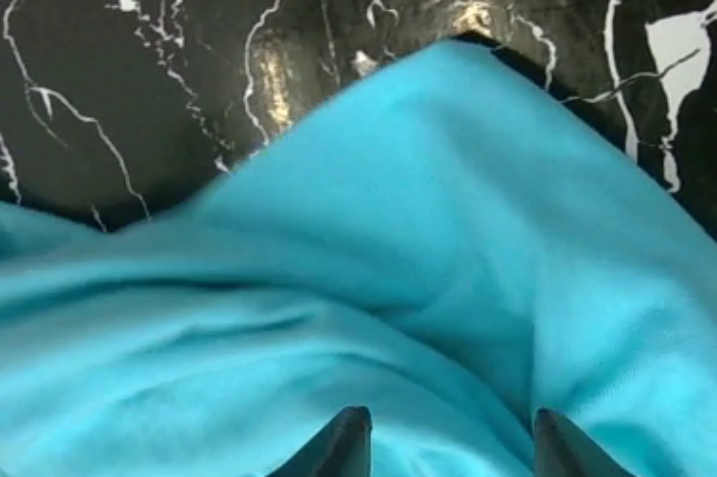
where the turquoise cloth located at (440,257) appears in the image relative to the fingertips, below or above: above
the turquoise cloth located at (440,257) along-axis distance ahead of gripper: 6.6cm
